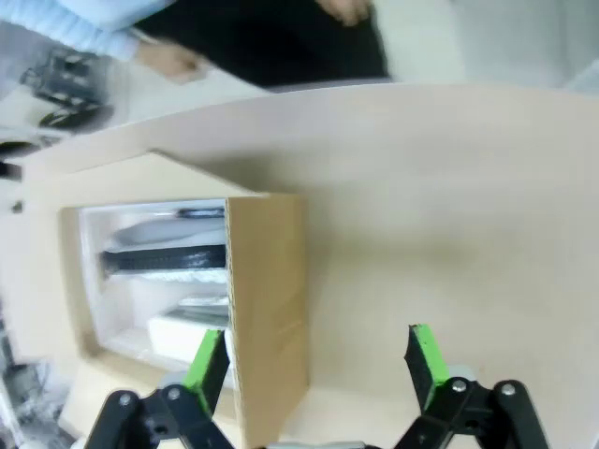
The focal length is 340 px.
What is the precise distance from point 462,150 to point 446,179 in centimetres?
3.4

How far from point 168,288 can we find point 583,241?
50.6 cm

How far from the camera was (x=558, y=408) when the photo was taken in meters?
0.269

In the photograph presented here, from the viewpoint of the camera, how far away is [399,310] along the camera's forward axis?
355 millimetres

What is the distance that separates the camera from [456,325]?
32.7 centimetres

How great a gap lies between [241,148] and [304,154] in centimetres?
8.8

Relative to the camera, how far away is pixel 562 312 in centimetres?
26.8

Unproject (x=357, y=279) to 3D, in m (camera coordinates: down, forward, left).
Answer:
(0.049, 0.375, -0.070)

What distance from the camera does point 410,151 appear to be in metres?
0.326

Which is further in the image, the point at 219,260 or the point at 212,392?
the point at 219,260

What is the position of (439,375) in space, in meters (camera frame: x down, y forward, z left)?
(0.048, 0.104, -0.050)

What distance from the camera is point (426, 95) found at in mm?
310

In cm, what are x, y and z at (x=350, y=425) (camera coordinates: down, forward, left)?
(25.2, 40.1, -7.5)

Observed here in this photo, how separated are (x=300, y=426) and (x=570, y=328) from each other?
14.63 inches

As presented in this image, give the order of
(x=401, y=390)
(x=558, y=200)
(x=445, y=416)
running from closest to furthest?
1. (x=445, y=416)
2. (x=558, y=200)
3. (x=401, y=390)

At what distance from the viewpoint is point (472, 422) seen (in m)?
0.089

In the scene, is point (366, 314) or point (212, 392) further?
point (366, 314)

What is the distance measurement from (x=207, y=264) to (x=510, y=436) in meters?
0.332

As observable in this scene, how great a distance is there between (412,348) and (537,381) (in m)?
0.289

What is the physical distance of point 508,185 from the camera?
0.287 m

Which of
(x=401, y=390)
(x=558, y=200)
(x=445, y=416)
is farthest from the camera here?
(x=401, y=390)

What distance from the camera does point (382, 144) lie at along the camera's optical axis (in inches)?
13.31

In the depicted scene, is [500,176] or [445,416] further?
[500,176]
